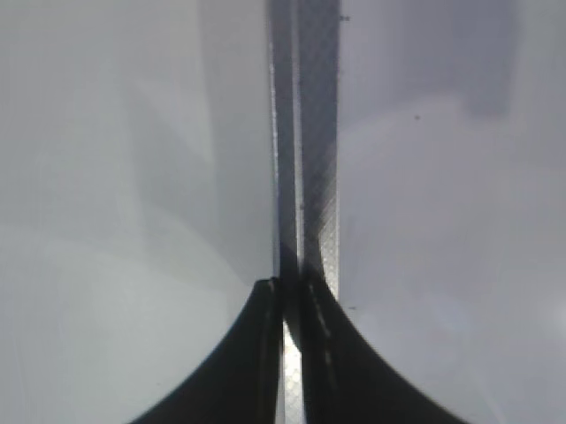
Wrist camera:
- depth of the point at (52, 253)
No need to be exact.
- 5 in
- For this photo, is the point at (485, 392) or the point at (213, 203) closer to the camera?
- the point at (213, 203)
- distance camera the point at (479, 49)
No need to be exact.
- 4 in
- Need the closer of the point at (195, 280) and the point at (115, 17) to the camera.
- the point at (115, 17)
